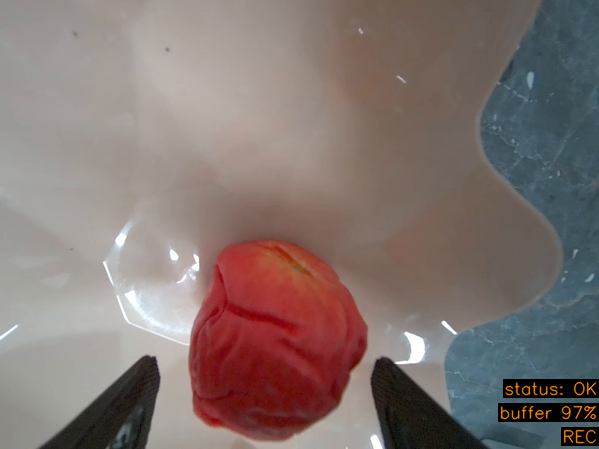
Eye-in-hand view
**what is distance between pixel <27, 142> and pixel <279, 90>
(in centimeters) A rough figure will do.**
8 centimeters.

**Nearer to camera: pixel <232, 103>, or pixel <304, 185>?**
Pixel <232, 103>.

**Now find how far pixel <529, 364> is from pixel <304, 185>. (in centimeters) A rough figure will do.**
33 centimeters.

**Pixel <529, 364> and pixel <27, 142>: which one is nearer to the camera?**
Pixel <27, 142>.

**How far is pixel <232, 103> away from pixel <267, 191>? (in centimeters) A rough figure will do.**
4 centimeters.

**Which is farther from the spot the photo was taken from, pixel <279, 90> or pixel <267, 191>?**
Pixel <267, 191>.

